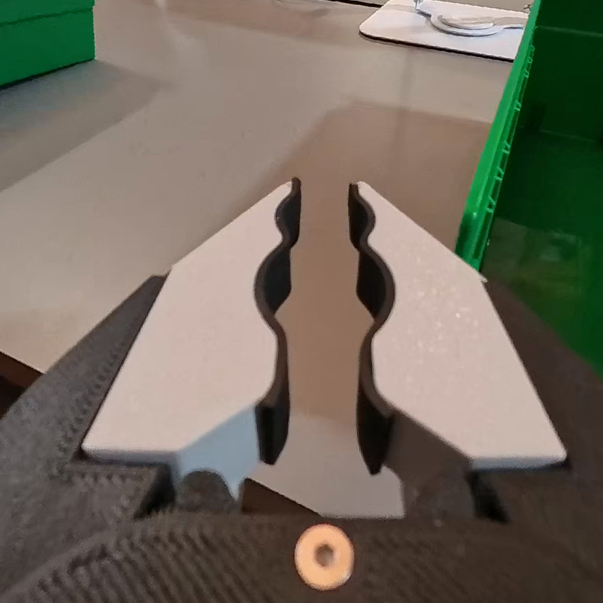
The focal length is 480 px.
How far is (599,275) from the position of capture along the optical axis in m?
0.255

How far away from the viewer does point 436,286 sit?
91 millimetres

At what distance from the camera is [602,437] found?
67mm

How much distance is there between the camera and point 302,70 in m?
0.437

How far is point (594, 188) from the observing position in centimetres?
30.5

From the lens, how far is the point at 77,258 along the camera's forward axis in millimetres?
273

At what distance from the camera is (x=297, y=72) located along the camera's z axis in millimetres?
437

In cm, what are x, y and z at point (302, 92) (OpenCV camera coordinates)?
(0.2, -19.3, 40.8)

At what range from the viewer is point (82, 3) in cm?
41.6

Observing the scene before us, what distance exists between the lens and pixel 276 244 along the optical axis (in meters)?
0.103

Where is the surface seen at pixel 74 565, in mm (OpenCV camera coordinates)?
(-23, 26, 56)

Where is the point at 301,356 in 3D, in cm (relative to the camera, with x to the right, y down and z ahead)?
(0.1, 2.2, 22.8)
